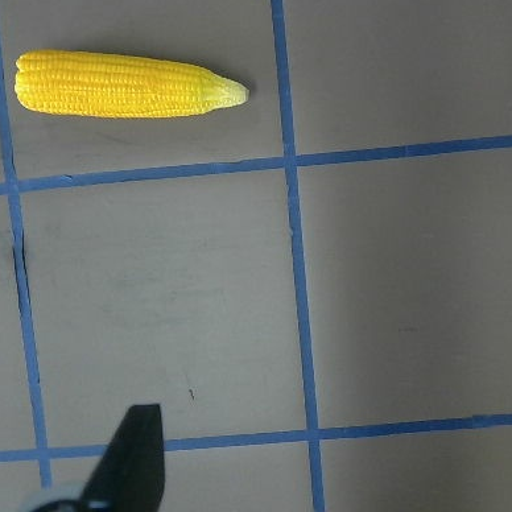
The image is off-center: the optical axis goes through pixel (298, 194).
<question>the fingertips are the origin. camera axes are x right, y down, z forward. where is the corn, in cm?</question>
<answer>(-19.7, -14.4, 30.8)</answer>
